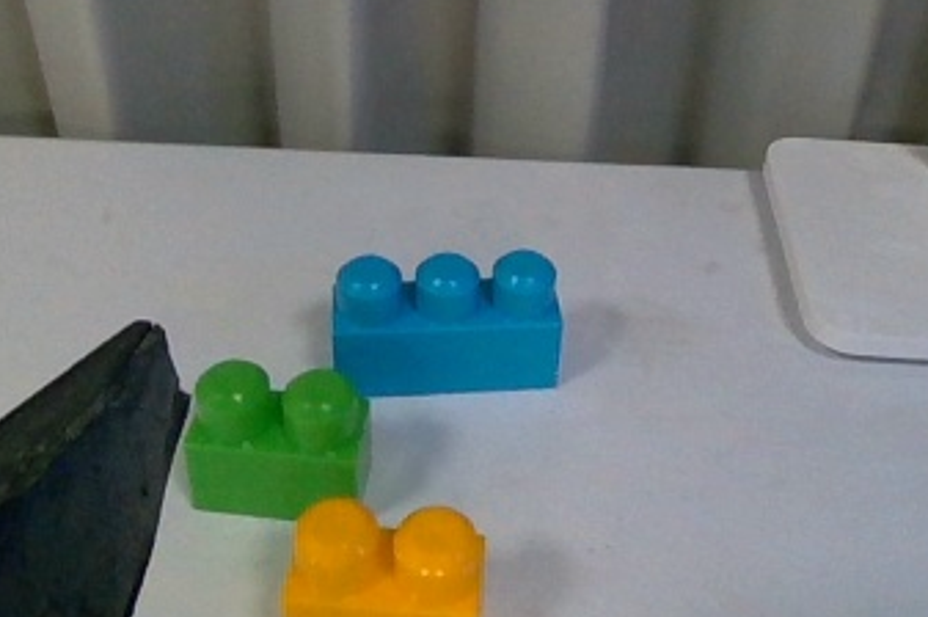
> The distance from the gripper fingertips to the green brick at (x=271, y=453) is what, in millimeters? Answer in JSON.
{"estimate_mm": 322}
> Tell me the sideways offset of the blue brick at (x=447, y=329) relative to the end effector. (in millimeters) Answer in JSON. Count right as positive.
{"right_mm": -37}
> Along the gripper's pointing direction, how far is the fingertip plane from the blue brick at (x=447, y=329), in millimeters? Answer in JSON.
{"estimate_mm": 282}
